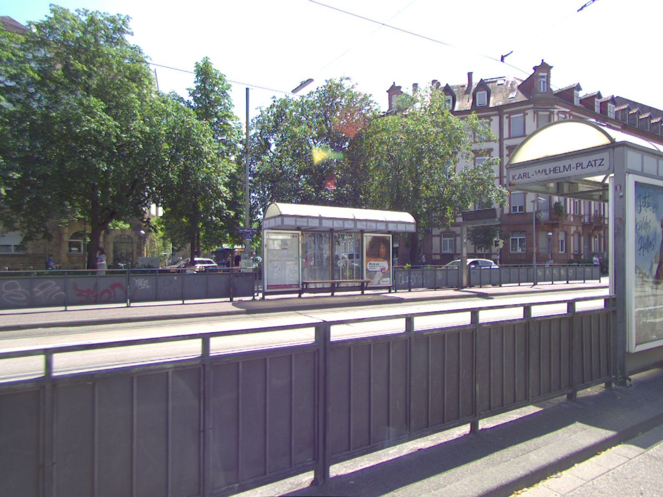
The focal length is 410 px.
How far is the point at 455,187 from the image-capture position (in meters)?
27.9

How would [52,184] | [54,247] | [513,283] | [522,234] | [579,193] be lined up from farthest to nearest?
1. [522,234]
2. [54,247]
3. [513,283]
4. [52,184]
5. [579,193]

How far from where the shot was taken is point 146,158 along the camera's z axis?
1828cm

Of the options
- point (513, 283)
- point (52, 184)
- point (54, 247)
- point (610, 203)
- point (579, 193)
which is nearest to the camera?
point (610, 203)

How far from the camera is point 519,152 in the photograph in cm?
563

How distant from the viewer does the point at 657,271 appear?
515 cm

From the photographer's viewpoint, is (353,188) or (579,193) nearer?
(579,193)

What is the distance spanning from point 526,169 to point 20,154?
1963 centimetres

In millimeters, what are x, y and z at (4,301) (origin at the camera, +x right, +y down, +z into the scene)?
(-7636, 1188, 9110)

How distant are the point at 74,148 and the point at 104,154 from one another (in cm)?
130

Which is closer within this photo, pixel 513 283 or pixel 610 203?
pixel 610 203

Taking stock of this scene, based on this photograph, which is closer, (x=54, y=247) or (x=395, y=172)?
(x=395, y=172)

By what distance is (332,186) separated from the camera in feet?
74.2

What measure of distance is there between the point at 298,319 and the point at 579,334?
6.56 metres

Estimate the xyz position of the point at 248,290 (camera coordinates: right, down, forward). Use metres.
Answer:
(-2.59, 1.23, 12.47)

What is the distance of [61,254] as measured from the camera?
33050 mm

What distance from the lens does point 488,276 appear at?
748 inches

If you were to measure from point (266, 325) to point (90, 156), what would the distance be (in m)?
13.2

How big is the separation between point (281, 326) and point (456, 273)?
35.7 ft

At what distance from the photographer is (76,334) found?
7.95 meters

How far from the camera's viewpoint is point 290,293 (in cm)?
1320

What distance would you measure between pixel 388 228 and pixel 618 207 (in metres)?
9.32

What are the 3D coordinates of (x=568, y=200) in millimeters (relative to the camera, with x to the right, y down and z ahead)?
(3788, -745, 6765)
